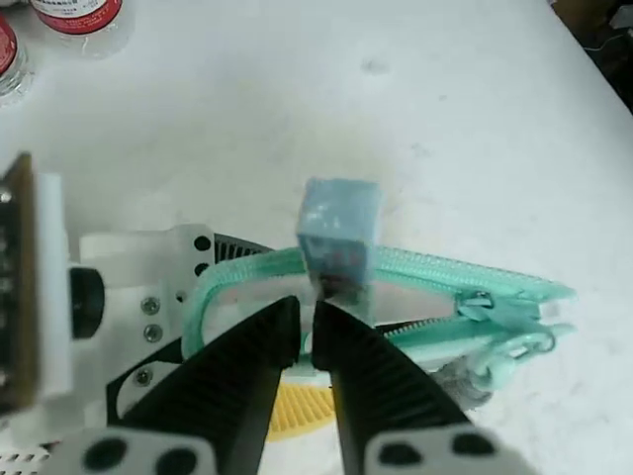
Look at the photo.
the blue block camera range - 11 centimetres
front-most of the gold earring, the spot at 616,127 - not found
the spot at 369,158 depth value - 38 centimetres
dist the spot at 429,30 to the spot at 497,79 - 8 centimetres
